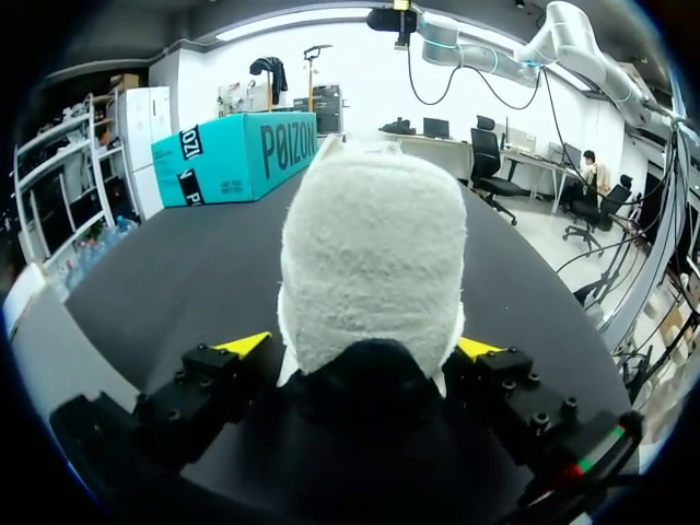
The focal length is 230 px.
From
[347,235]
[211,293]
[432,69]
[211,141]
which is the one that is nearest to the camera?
[347,235]

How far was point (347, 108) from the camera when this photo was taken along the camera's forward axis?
2.54 meters

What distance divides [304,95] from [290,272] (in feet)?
10.04

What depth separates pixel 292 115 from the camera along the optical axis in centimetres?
45.4

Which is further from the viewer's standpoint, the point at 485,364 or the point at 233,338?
the point at 233,338

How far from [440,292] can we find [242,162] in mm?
378

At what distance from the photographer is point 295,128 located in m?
0.48

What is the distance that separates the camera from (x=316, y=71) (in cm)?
180.0

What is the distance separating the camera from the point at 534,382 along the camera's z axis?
1.96 inches

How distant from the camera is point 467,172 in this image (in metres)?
2.99

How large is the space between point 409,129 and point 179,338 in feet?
9.74

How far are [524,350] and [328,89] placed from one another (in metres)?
2.97

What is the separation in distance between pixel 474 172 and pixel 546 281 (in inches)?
92.12

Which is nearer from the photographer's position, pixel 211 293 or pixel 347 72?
pixel 211 293

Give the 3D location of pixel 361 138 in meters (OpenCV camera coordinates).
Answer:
(0.086, -1.576, 2.772)

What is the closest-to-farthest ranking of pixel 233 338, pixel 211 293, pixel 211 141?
pixel 233 338
pixel 211 293
pixel 211 141

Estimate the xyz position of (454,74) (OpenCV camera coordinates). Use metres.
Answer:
(1.320, -2.422, 2.127)

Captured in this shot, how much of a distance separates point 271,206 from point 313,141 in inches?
14.91

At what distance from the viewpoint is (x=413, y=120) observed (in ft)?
8.42

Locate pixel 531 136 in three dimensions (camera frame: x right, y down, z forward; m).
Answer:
(2.728, -1.878, 2.413)

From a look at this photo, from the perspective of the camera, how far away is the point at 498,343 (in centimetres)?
13.3

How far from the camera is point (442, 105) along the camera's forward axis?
2.40 m

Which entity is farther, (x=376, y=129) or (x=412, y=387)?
(x=376, y=129)
